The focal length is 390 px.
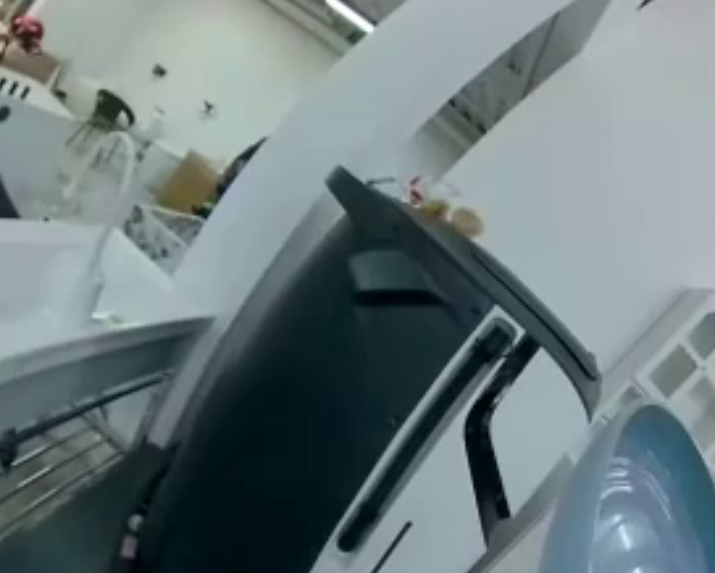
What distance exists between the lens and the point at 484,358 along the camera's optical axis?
65.9 centimetres

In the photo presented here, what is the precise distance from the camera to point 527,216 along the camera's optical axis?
75.72 inches

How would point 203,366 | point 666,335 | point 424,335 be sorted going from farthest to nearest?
1. point 666,335
2. point 203,366
3. point 424,335

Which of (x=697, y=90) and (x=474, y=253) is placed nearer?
(x=474, y=253)

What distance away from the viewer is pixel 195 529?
751 millimetres

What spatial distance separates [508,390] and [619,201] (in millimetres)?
1672

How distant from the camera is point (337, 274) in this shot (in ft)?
2.30

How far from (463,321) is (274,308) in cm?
33.1

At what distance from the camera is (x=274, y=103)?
4550mm

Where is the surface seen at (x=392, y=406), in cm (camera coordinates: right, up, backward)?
(5.3, -20.0, -67.6)

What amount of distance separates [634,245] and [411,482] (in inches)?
70.87

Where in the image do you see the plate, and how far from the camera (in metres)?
[626, 529], 0.108 metres

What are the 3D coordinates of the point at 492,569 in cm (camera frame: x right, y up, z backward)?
(49.3, -118.8, -134.3)

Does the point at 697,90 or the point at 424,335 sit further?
the point at 697,90

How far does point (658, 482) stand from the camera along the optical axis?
123 mm

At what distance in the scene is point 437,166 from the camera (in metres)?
4.34

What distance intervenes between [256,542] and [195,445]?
22.0 centimetres

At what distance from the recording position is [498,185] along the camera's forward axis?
197.2cm
